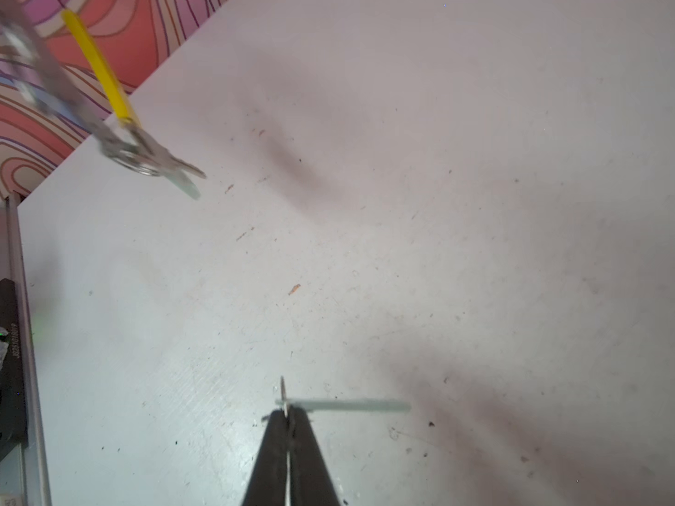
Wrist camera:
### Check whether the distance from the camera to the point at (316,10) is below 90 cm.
Yes

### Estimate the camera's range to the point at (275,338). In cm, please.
Roughly 19.6 cm

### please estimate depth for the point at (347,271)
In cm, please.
Roughly 20.4 cm

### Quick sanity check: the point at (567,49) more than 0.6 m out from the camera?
No

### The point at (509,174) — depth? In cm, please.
Roughly 20.7 cm

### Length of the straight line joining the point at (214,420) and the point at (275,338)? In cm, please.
Roughly 5.9 cm

